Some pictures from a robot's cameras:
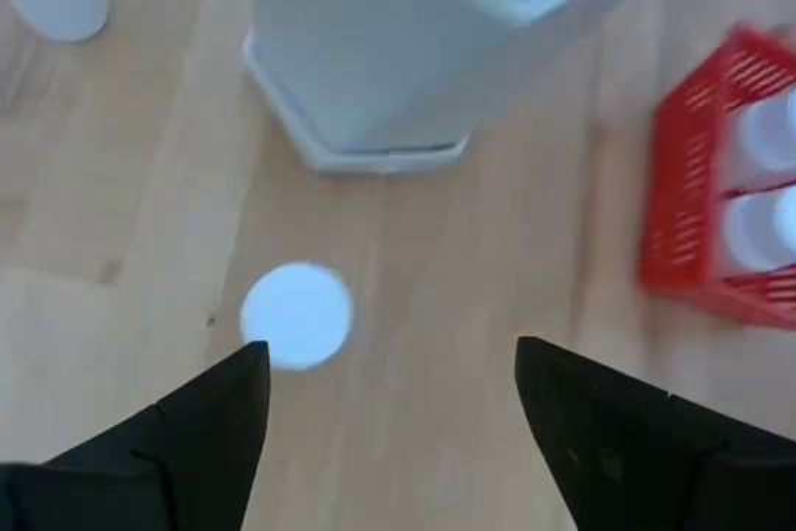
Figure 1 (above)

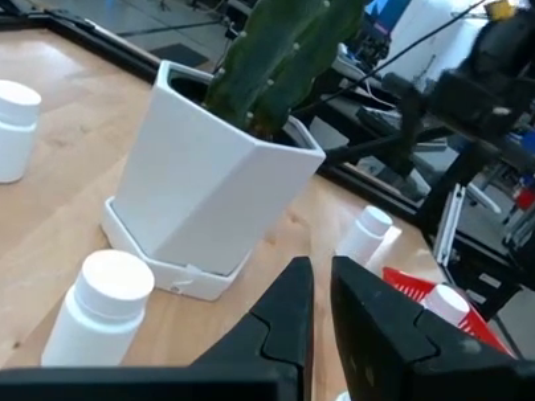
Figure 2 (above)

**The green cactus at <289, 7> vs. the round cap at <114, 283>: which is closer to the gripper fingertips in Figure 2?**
round cap

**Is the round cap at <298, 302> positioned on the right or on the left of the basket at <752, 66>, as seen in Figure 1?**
left

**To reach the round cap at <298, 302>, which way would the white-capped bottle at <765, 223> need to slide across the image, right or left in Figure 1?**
left

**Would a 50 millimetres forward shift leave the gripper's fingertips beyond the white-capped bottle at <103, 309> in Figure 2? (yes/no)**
No

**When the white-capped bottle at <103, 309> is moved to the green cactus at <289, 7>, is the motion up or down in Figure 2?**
up

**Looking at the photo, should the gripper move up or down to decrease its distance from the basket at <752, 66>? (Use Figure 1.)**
up

